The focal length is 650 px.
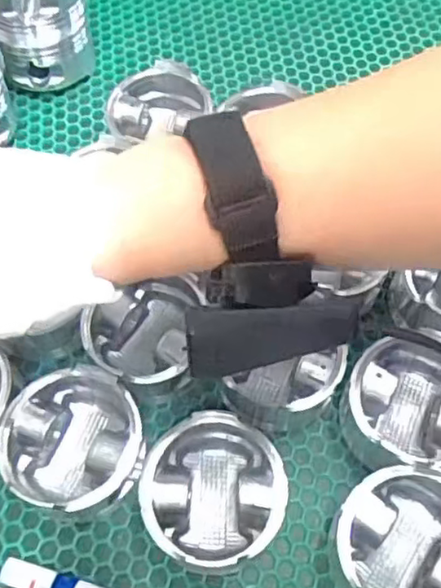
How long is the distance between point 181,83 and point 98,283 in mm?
293

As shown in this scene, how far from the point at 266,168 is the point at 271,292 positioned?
0.159 feet

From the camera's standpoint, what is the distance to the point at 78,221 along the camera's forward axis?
0.843 ft

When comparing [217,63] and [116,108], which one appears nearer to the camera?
[116,108]

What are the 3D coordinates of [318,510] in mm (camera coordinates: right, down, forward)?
(58, 129, 388)

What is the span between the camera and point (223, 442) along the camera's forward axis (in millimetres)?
390

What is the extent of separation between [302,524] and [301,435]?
2.08 inches

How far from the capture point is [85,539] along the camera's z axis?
1.251ft

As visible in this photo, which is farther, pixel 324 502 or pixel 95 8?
pixel 95 8

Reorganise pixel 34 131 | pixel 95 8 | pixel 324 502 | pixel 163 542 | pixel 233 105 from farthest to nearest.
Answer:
pixel 95 8
pixel 34 131
pixel 233 105
pixel 324 502
pixel 163 542

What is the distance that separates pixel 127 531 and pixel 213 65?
39.0 centimetres

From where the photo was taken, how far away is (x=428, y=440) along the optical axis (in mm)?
386

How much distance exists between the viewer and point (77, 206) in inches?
10.22

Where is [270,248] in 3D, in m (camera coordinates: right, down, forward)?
(0.020, -0.018, 0.254)

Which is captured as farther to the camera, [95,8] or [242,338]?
[95,8]

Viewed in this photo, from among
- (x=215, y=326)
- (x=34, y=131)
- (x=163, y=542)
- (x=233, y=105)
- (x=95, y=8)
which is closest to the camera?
(x=215, y=326)

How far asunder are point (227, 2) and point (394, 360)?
1.268 feet

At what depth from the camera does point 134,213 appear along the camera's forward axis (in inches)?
9.92

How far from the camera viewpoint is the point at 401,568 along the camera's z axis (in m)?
0.364

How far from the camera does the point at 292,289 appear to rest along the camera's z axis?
0.841 feet

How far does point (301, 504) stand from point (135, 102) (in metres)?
0.310

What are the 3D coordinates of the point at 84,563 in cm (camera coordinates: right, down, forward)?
(-7.8, 15.4, 37.6)

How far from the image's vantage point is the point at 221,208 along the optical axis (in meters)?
0.247
